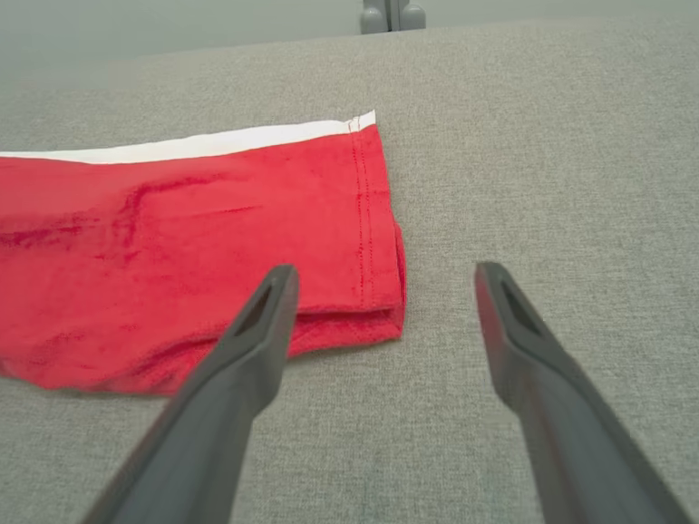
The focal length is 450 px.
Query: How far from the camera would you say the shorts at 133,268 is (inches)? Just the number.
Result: 9.4
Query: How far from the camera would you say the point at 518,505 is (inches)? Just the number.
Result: 6.8
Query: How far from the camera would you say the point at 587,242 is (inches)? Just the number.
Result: 8.9
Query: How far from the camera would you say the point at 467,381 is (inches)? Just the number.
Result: 7.8
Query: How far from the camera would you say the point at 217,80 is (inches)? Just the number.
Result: 15.2
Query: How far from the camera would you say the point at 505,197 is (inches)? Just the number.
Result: 9.9
